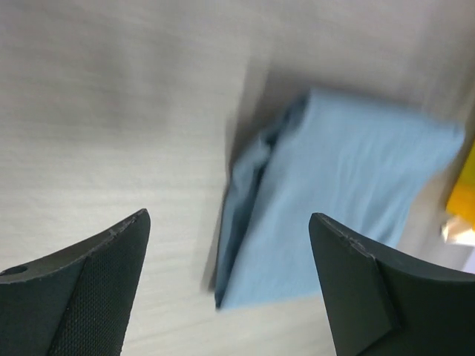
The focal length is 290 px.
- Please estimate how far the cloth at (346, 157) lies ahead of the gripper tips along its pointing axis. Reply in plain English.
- The forward distance from the fingertips along the gripper's axis to the cloth at (346, 157) is 90 mm.
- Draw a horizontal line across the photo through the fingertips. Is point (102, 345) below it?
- Yes.
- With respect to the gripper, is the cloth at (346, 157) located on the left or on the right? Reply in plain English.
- To bring the tool in line with the cloth at (346, 157), nudge it right.
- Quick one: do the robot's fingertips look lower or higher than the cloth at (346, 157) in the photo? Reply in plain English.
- The robot's fingertips are lower in the photo.
